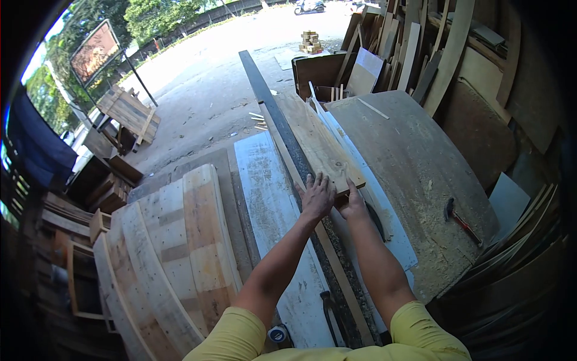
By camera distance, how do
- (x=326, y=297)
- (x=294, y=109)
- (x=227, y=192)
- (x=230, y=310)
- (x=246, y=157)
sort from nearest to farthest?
1. (x=230, y=310)
2. (x=326, y=297)
3. (x=227, y=192)
4. (x=246, y=157)
5. (x=294, y=109)

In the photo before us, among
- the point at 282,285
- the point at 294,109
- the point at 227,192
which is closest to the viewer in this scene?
the point at 282,285

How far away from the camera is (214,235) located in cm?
53.8

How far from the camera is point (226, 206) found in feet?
2.224

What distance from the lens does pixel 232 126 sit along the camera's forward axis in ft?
6.865

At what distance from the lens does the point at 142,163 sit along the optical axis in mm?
2083

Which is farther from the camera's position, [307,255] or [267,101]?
[267,101]

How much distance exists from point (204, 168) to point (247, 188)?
18.8 centimetres

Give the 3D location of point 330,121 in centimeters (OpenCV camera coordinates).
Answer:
(19.7, -28.9, 82.7)

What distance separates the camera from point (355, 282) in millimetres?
481

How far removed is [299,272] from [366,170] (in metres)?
0.448

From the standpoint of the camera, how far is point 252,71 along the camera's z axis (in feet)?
3.911

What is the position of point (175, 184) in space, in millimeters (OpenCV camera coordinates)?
(-459, 7, 664)

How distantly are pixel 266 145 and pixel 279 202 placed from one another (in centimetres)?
28.0

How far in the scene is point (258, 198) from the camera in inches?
27.05

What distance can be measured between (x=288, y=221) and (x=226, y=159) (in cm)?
40.4

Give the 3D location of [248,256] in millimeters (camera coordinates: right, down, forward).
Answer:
(-132, 243, 584)

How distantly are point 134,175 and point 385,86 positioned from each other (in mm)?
3222

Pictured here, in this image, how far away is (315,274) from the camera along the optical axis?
53.3 cm

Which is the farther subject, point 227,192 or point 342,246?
point 227,192

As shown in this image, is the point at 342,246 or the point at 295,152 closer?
the point at 342,246

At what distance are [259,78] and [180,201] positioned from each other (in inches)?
37.96

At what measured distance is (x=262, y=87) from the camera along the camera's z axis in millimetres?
1041
